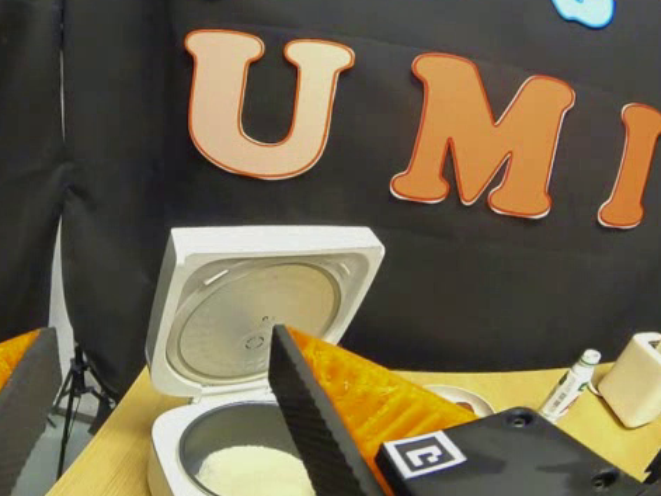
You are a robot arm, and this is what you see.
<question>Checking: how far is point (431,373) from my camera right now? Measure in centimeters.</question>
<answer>89.7 cm</answer>
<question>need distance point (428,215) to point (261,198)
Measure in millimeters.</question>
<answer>327 mm</answer>
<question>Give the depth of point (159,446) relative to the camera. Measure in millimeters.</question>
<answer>431 mm</answer>
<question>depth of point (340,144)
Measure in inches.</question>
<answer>31.8 in</answer>
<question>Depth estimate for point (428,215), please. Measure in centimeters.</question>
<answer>85.9 cm</answer>
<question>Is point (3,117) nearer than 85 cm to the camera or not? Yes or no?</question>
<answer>yes</answer>
